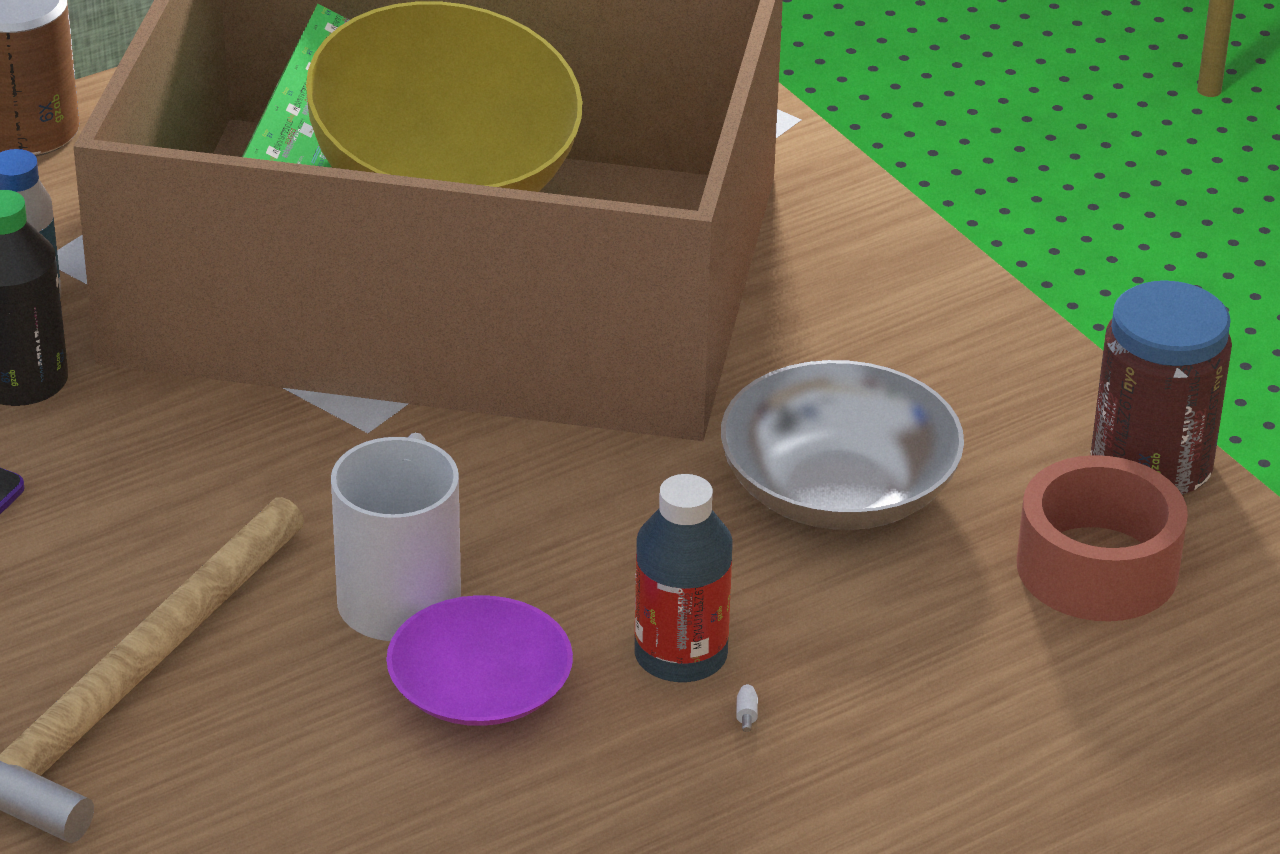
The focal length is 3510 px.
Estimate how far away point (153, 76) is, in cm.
228.9
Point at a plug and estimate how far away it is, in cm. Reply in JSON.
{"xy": [747, 707], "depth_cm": 201.2}
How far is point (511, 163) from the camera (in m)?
2.287
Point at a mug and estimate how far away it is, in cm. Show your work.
Location: (394, 532)
Endpoints: (392, 437), (401, 624)
Size in pixels = √((401 - 392)² + (624 - 437)²) = 187 px
Actual size ≈ 11.0 cm
Depth = focal length · actual size / size in pixels = 3510 · 11.0 / 187 = 206.5 cm
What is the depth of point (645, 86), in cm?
241.4
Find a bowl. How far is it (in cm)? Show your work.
Location: (841, 443)
Endpoints: (723, 445), (963, 445)
Size in pixels = 963 - 723 = 240 px
Actual size ≈ 14.8 cm
Depth = focal length · actual size / size in pixels = 3510 · 14.8 / 240 = 216.4 cm
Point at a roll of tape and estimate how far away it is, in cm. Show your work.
Location: (1095, 569)
Endpoints: (1020, 526), (1182, 550)
Size in pixels = √((1182 - 1020)² + (550 - 526)²) = 164 px
Actual size ≈ 9.7 cm
Depth = focal length · actual size / size in pixels = 3510 · 9.7 / 164 = 207.6 cm
